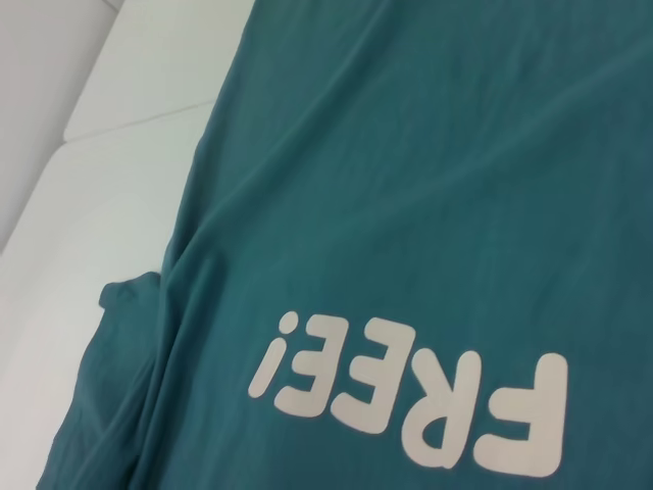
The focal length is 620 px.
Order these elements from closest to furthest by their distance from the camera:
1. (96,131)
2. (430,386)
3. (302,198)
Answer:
(430,386), (302,198), (96,131)

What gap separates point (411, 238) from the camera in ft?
1.03

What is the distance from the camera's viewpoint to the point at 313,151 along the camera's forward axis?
0.40 metres

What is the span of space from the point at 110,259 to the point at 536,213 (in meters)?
0.38

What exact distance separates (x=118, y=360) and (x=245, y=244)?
130 mm

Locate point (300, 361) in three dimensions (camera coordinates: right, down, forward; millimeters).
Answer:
(-17, 60, 323)

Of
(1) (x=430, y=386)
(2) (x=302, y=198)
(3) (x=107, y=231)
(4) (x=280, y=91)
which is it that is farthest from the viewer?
(3) (x=107, y=231)

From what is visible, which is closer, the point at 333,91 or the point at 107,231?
the point at 333,91

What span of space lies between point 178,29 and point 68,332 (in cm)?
33.4

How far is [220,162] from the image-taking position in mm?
467

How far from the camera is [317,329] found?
0.33 metres

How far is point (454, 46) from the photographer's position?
358mm

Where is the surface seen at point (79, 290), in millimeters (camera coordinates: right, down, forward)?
(-219, 37, 540)

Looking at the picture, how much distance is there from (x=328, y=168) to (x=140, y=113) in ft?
1.04

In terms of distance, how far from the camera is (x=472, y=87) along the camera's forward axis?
33.4cm

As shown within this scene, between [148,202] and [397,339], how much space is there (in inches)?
12.28

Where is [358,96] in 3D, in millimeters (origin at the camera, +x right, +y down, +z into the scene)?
(17, -97, 396)

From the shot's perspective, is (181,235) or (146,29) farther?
(146,29)

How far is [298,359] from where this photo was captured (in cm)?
32.4

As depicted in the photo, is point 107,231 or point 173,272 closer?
point 173,272

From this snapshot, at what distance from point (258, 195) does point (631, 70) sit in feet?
0.76

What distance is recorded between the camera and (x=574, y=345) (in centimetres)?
23.8

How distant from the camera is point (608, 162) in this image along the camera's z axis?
26.2cm
